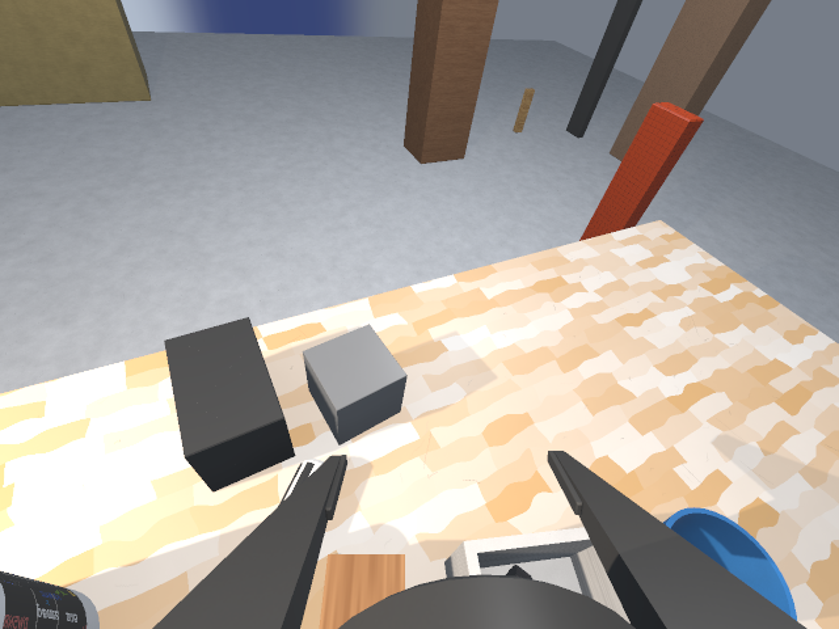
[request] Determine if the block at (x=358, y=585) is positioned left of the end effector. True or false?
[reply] True.
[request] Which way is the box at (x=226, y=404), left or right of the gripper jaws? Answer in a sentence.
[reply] With the gripper as reference, the box at (x=226, y=404) sits to the left.
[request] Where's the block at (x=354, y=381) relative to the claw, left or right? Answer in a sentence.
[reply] To bring the tool in line with the block at (x=354, y=381), nudge it left.
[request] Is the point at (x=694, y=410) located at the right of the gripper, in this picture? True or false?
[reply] True.
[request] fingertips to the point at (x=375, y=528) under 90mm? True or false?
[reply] False.
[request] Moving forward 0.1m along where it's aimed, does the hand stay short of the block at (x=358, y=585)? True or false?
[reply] False.
